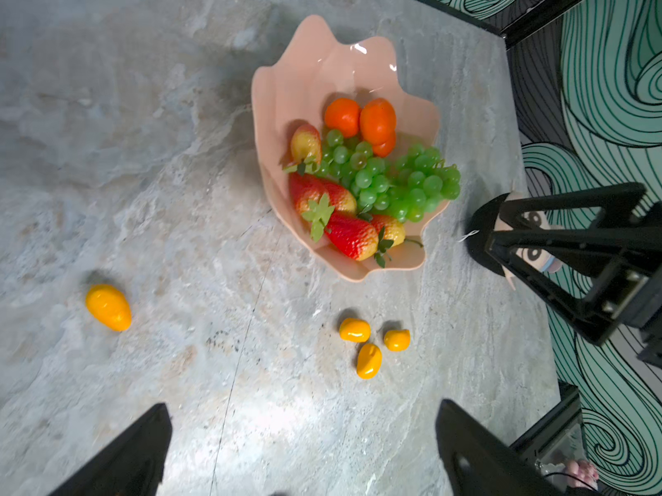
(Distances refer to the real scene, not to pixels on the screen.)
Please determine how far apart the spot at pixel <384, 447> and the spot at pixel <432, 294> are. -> 0.201 m
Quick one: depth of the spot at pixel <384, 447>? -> 0.348 m
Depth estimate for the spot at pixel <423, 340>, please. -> 0.402 m
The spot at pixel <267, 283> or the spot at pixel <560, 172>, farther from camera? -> The spot at pixel <560, 172>
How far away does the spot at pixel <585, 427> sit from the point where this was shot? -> 0.635 m
